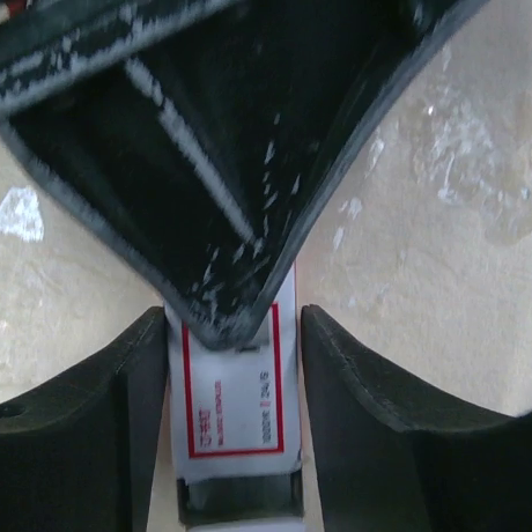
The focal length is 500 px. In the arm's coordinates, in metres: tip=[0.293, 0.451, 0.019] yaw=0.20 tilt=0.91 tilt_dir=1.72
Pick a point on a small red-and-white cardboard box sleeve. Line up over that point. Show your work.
Small red-and-white cardboard box sleeve: at (235, 384)
Where the gripper would land: (234, 314)
Gap right in the picture ≈ -0.001 m
Gap up in the picture ≈ -0.018 m
Picture right, in the arm's axes = (cos(yaw), sin(yaw)) = (cos(0.20), sin(0.20)) = (0.980, 0.199)
Picture up, in the arm's axes = (-sin(yaw), cos(yaw)) = (-0.199, 0.980)
Move = gap right * picture right + gap up * picture up = -0.001 * (0.980, 0.199) + (-0.018) * (-0.199, 0.980) = (0.003, -0.018) m
New position = tip + move = (0.293, 0.451) + (0.003, -0.018) = (0.296, 0.433) m
Distance to move = sqrt(0.003^2 + (-0.018)^2) = 0.018 m
Lined up to begin with (within 0.02 m)? 0.018 < 0.02, so yes
